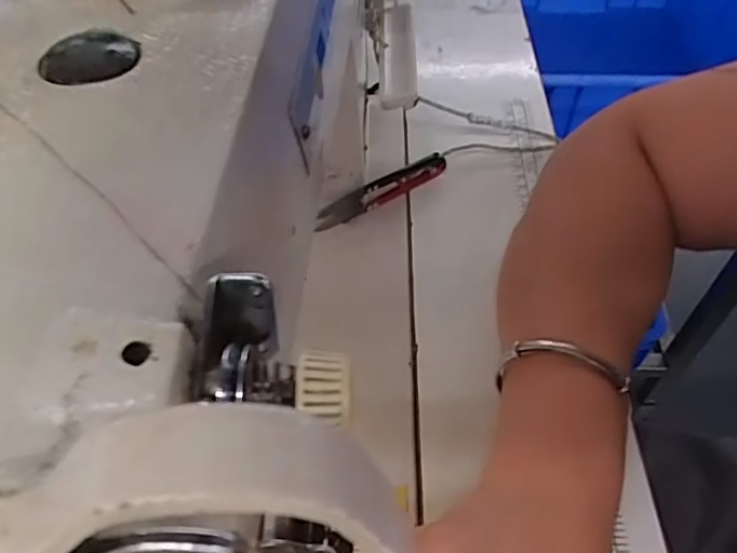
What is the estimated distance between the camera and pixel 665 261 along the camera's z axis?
0.325m

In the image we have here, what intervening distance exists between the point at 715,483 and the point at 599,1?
82.3cm

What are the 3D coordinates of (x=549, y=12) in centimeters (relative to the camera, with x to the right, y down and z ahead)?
(29.4, -42.9, 100.0)

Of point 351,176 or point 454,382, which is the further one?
point 351,176

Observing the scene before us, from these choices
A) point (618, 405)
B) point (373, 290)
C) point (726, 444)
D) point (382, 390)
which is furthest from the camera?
point (726, 444)

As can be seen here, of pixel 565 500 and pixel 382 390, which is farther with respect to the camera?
pixel 382 390

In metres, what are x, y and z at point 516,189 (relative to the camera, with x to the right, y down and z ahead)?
(0.104, -0.061, 0.433)

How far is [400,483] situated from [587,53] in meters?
0.971

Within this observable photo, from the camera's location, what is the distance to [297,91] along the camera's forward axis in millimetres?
177

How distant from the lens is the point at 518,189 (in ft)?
1.420

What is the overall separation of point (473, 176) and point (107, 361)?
1.228 ft

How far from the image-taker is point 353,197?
0.398 meters

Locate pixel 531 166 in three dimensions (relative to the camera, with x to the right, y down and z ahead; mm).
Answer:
(117, -79, 441)

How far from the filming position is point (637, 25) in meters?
1.048

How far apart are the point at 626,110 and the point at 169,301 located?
31.7 centimetres

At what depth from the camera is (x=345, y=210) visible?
400 mm

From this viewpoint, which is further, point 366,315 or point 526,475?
point 366,315

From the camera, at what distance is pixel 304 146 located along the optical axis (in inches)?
7.00

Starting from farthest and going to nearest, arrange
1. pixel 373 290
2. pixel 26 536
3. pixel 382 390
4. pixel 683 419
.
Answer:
pixel 683 419 → pixel 373 290 → pixel 382 390 → pixel 26 536

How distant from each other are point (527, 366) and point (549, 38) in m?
0.873

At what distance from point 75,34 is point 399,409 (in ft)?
0.788

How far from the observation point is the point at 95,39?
143 mm

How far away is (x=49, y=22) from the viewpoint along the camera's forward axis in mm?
150
